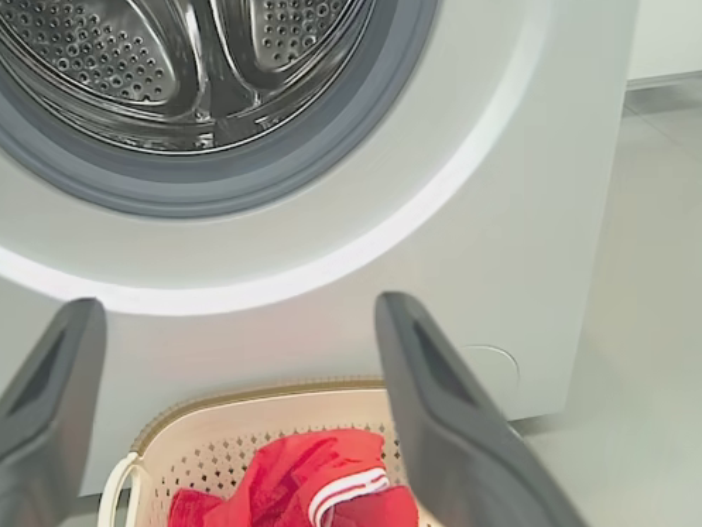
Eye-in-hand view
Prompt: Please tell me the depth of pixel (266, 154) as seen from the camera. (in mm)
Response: 462 millimeters or so.

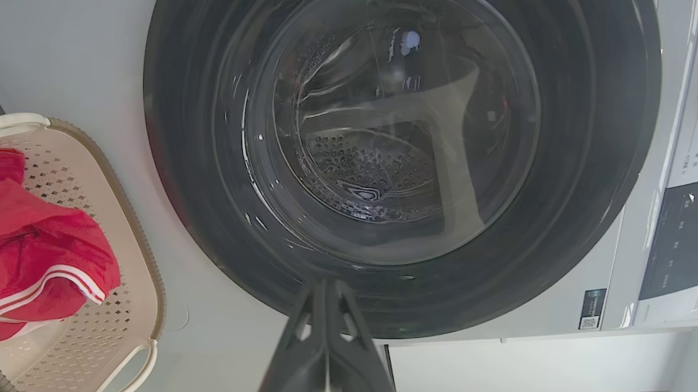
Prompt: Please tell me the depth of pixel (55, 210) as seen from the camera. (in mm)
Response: 290 millimeters or so.

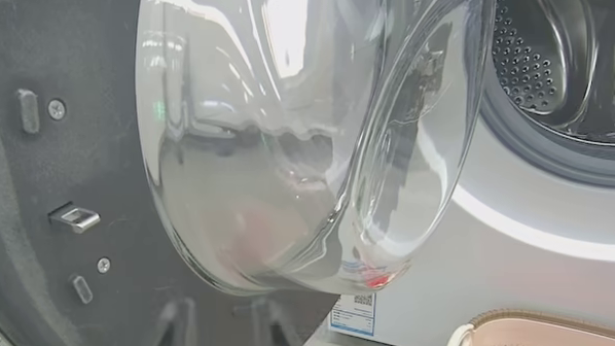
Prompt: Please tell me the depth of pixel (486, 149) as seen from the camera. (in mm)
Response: 561 millimeters or so.

